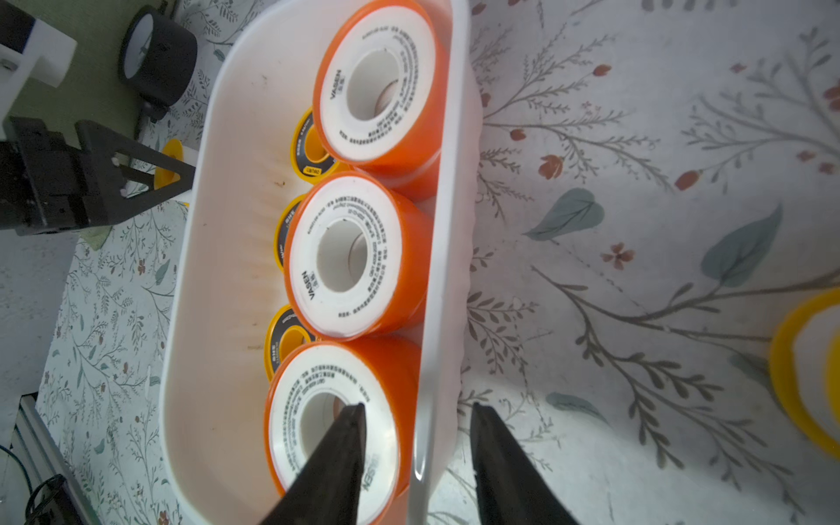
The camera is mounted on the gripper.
Query: to point at the small yellow sealing tape spool at pixel (313, 165) how must the gripper move in left right and up down
Use inches.
Result: Left by 2.8 inches and up by 2.0 inches.
Query: Could you work out the full three-part move from my fingertips to the orange sealing tape spool at pixel (360, 214), in inches?
Result: Left by 1.0 inches, up by 1.8 inches and forward by 2.5 inches.
Query: How far ahead of the fingertips, along the gripper's axis, is the small yellow sealing tape spool at pixel (313, 165), in inches?
Result: 5.5 inches.
